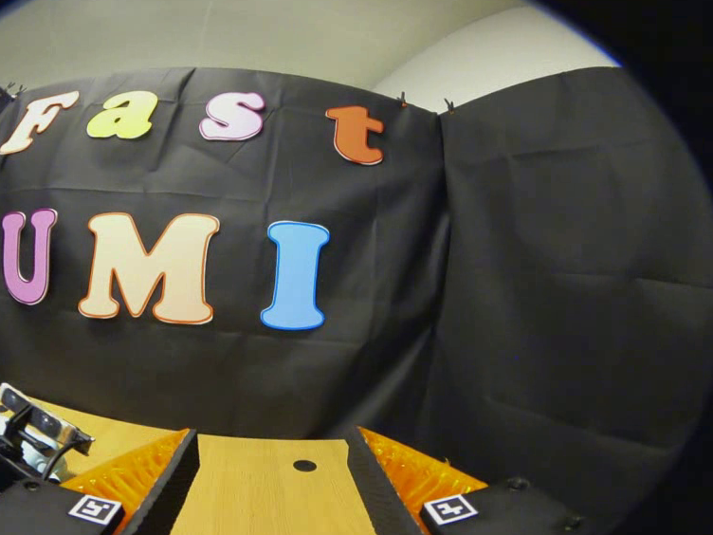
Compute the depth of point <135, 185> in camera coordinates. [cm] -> around 69cm
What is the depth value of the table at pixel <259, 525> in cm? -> around 34cm
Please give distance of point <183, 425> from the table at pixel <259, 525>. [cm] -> around 44cm
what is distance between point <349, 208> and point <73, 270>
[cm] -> around 86cm
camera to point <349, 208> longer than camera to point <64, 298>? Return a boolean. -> true
